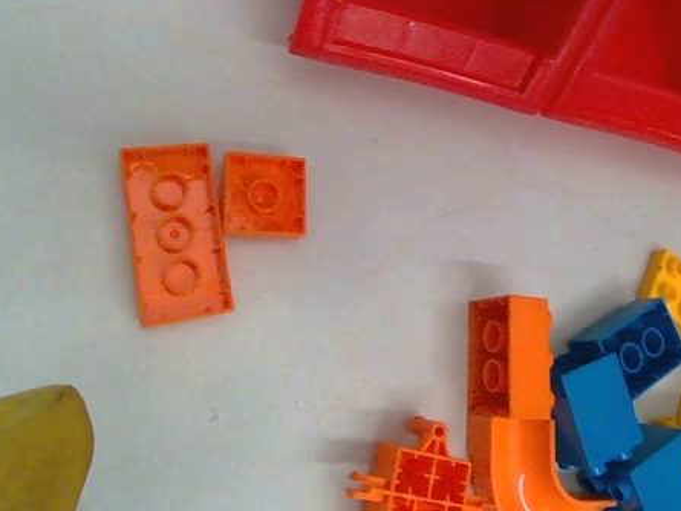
wondering how long the orange brick at (172,204) is
[centimetres]

It's about 6.3 centimeters long.

What's the small orange square at (263,184)'s width? [centimetres]

Maybe 3.1 centimeters.

Range to the orange brick at (172,204)? [centimetres]

Roughly 21.7 centimeters.

Not the length, the width: how wide is the orange brick at (172,204)? [centimetres]

Best guess: 3.1 centimeters.

